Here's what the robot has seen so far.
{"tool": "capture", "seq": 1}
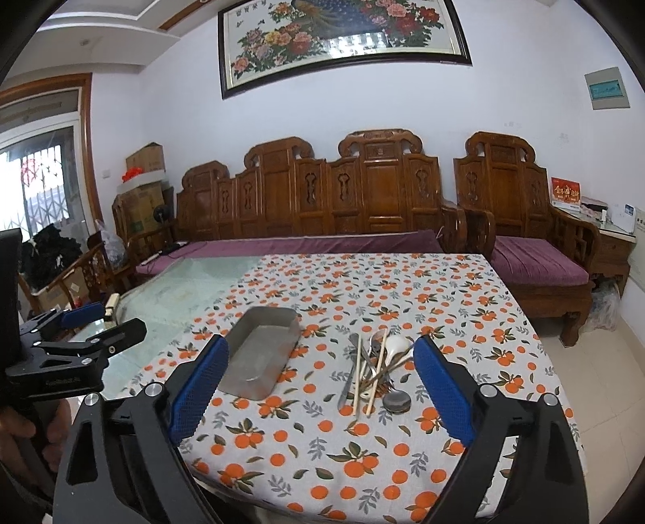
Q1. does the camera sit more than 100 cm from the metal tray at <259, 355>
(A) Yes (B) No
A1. B

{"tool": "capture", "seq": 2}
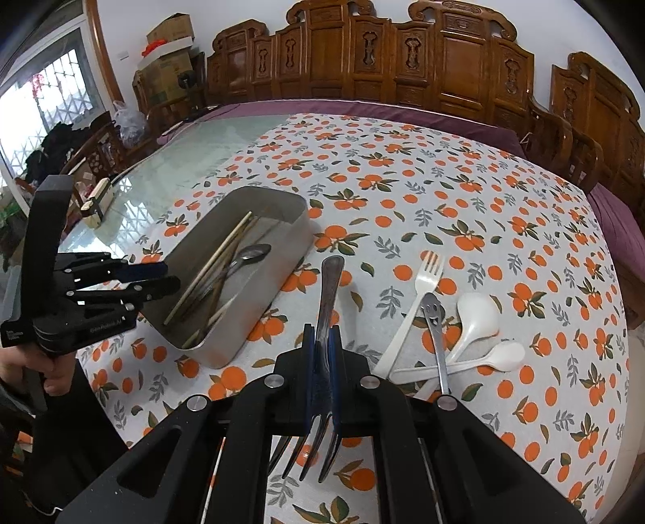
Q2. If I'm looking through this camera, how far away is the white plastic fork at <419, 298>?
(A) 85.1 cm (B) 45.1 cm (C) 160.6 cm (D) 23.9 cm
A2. D

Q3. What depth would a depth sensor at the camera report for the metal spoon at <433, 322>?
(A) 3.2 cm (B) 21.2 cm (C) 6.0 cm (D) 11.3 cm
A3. B

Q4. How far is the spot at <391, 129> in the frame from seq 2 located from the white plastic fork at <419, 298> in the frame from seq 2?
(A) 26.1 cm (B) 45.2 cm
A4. B

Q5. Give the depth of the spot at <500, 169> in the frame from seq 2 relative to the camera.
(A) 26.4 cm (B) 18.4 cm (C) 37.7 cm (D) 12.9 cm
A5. C

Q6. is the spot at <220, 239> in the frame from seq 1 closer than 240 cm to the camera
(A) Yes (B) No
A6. A

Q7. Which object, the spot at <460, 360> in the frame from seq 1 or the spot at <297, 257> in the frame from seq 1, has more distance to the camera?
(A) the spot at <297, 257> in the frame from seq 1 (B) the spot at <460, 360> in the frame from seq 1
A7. A

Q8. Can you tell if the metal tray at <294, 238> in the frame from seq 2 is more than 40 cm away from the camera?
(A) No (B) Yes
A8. A

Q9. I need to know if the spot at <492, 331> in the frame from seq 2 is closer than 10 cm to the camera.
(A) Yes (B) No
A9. B

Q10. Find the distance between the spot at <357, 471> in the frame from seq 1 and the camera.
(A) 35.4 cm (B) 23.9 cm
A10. B

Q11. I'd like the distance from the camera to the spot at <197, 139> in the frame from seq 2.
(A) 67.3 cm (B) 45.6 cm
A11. A

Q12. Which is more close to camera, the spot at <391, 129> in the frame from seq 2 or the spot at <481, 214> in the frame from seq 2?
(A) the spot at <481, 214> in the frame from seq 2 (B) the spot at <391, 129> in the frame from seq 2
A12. A

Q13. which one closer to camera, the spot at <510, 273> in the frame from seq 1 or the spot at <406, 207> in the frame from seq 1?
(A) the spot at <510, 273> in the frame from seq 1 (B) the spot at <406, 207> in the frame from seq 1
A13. A

